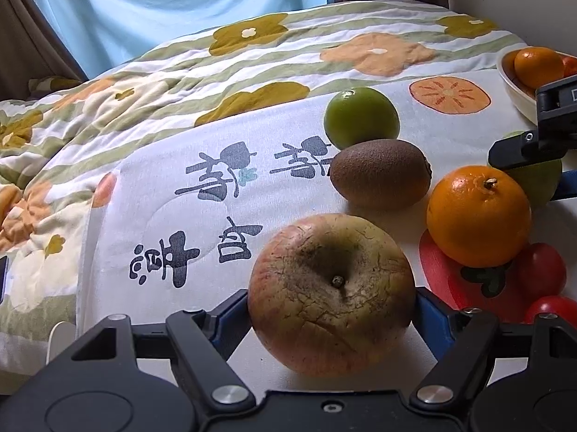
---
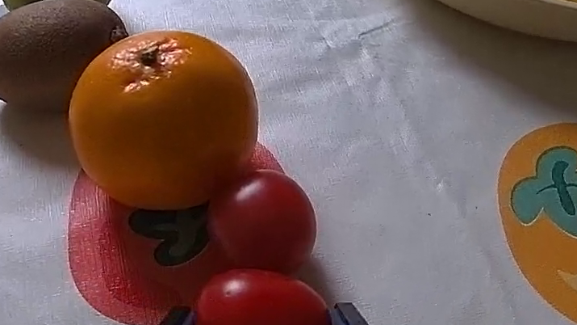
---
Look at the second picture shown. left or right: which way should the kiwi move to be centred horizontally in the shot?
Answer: right
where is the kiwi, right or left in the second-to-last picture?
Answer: right
